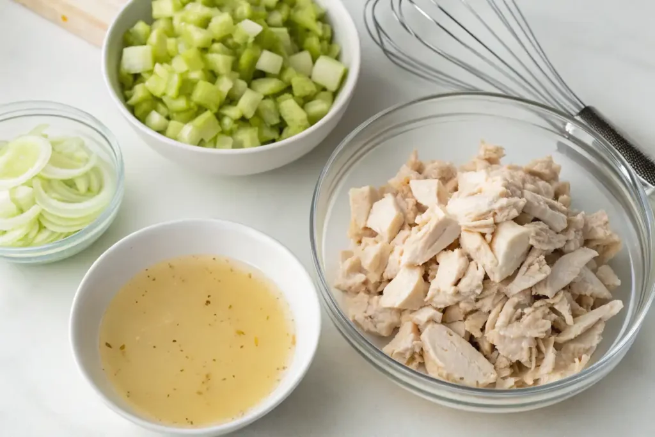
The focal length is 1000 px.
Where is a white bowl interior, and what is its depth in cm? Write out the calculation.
Pixel: (186, 246)
Opposite edges: (74, 302), (314, 293)
Span in pixels = sqrt((314 - 74)^2 + (302 - 293)^2) = 240 px
True span: about 13.4 cm
Depth = focal length * true span / span in pixels = 1000 * 13.4 / 240 = 55.8 cm
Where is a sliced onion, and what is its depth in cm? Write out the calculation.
Pixel: (76, 206)
Opposite edges: (36, 203), (112, 193)
Span in pixels = sqrt((112 - 36)^2 + (203 - 193)^2) = 77 px
True span: about 4.6 cm
Depth = focal length * true span / span in pixels = 1000 * 4.6 / 77 = 59.7 cm
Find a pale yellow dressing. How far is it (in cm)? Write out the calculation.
Pixel: (196, 340)
Opposite edges: (101, 356), (292, 325)
Span in pixels = sqrt((292 - 101)^2 + (356 - 325)^2) = 193 px
True span: about 10.6 cm
Depth = focal length * true span / span in pixels = 1000 * 10.6 / 193 = 54.9 cm
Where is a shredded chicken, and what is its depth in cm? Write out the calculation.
Pixel: (480, 270)
Opposite edges: (348, 235), (621, 306)
Span in pixels = sqrt((621 - 348)^2 + (306 - 235)^2) = 282 px
True span: about 15.5 cm
Depth = focal length * true span / span in pixels = 1000 * 15.5 / 282 = 55.0 cm
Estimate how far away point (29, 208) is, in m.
0.592
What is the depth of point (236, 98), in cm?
63.8
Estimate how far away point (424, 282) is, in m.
0.553
